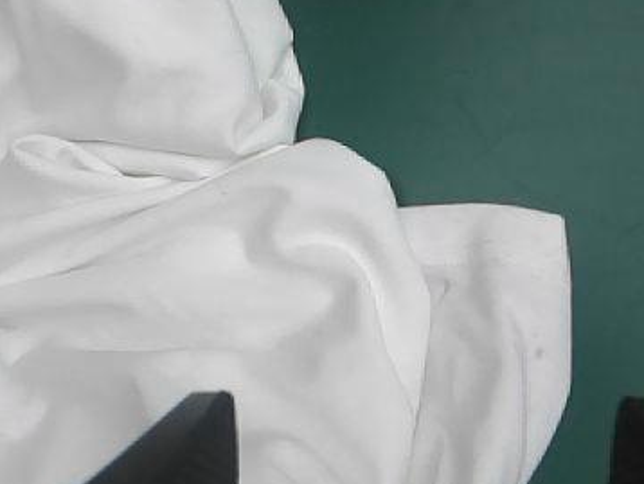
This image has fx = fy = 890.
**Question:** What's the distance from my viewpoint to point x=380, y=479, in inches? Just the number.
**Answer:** 11.3

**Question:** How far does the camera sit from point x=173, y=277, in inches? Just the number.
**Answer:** 12.8

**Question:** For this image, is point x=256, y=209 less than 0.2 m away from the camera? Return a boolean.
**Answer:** False

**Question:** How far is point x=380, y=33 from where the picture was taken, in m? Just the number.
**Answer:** 0.328

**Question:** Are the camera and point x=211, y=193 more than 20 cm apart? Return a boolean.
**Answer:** True

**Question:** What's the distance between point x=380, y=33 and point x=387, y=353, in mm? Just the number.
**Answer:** 118

